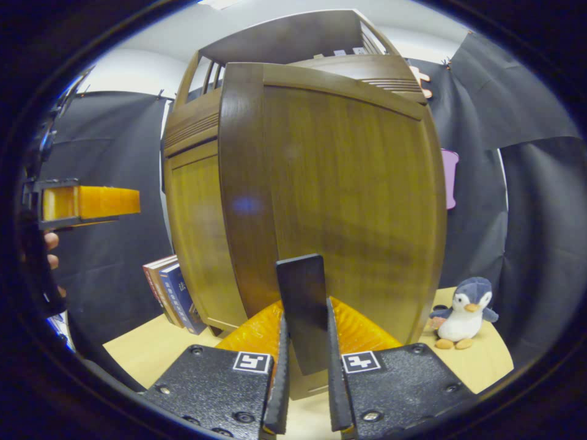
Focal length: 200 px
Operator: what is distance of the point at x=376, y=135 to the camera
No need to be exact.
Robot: 128mm
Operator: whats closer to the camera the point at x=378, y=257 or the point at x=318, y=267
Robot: the point at x=318, y=267
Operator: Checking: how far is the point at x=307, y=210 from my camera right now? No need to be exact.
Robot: 134mm
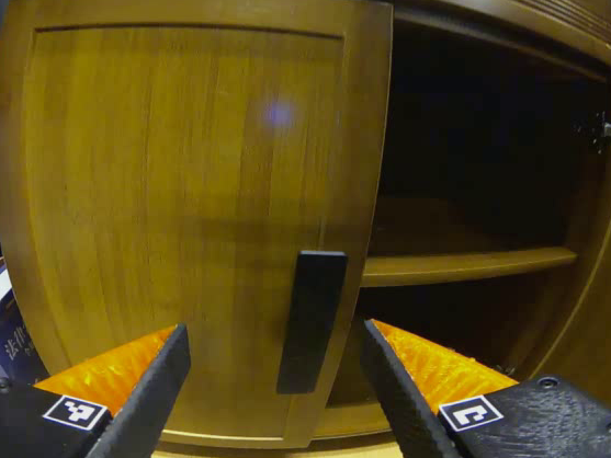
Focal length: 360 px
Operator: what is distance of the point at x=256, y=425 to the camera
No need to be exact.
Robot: 328mm
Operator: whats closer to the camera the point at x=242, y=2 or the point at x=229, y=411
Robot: the point at x=242, y=2
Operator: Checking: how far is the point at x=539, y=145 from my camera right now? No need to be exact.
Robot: 340mm
